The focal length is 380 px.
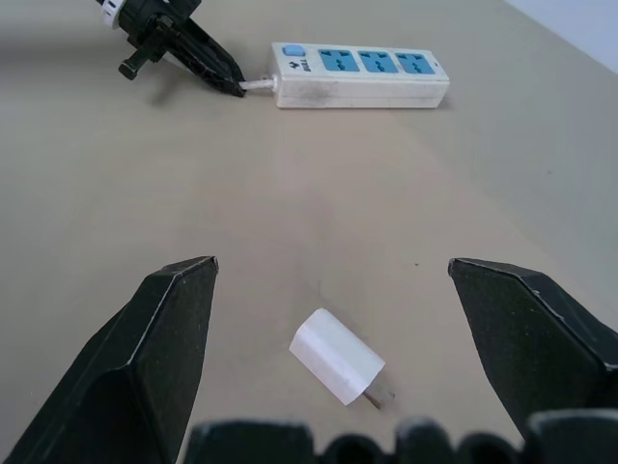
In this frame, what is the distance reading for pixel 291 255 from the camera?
273 millimetres

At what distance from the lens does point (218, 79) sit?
34.3 centimetres

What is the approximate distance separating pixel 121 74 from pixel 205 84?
0.07 metres

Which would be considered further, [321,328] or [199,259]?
[321,328]

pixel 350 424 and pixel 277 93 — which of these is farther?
pixel 277 93

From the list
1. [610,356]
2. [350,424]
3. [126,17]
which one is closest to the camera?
[610,356]

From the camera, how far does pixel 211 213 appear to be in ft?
0.92

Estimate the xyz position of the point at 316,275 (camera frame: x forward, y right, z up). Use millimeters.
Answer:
(267, 8, -30)

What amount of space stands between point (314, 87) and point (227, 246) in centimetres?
17.6

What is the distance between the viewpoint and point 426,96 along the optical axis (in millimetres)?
386

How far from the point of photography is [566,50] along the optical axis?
0.56 metres

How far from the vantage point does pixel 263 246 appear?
0.894 feet

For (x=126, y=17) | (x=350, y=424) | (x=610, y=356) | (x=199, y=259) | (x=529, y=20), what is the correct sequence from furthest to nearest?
(x=529, y=20), (x=126, y=17), (x=350, y=424), (x=199, y=259), (x=610, y=356)

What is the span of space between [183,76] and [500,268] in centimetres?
35.2

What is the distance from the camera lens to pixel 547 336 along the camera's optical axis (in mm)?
66

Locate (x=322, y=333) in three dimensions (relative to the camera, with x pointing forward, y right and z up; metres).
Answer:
(0.213, 0.010, -0.057)

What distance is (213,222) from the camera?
27.5cm

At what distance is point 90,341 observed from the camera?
2.43 inches

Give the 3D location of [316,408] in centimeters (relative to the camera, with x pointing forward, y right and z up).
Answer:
(21.6, 0.7, -10.1)

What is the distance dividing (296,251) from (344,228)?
0.04 m

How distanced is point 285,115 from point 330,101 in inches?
1.86

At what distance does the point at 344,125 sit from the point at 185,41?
15.8cm

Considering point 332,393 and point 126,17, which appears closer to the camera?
point 332,393
